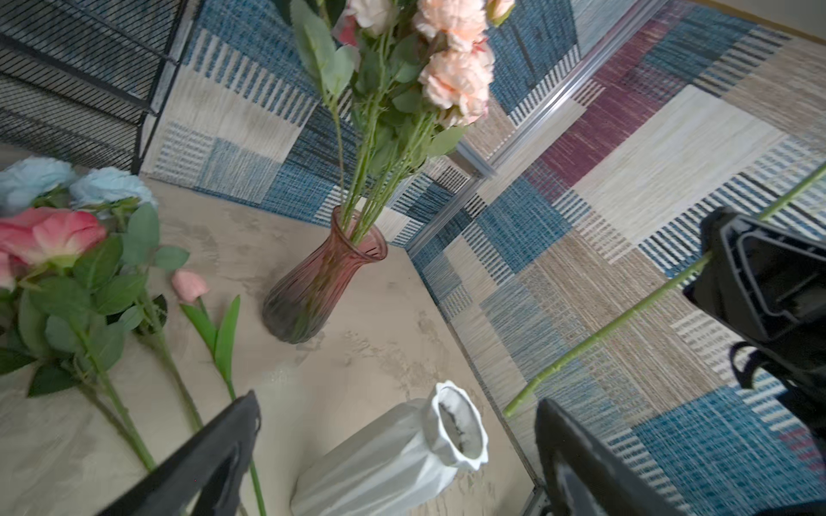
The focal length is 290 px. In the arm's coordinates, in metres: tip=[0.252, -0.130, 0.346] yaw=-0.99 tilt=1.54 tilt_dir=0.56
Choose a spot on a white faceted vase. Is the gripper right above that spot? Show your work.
White faceted vase: pixel (402, 456)
Spot straight below the gripper: below the picture
Gap right in the picture ≈ 0.114 m
Gap up in the picture ≈ 0.081 m
Picture right, in the arm's axes = (cos(yaw), sin(yaw)) = (cos(-0.99), sin(-0.99)) = (0.549, -0.836)
Picture up, in the arm's axes = (-sin(yaw), cos(yaw)) = (0.836, 0.549)
Move = gap right × picture right + gap up × picture up = 0.114 × (0.549, -0.836) + 0.081 × (0.836, 0.549) = (0.130, -0.051) m
Target = tip + move = (0.252, -0.130) + (0.130, -0.051) = (0.382, -0.181) m
Length of the move = √(0.130² + (-0.051)²) = 0.140 m
Lined up (within 0.02 m)? 0.140 ≥ 0.02, so no
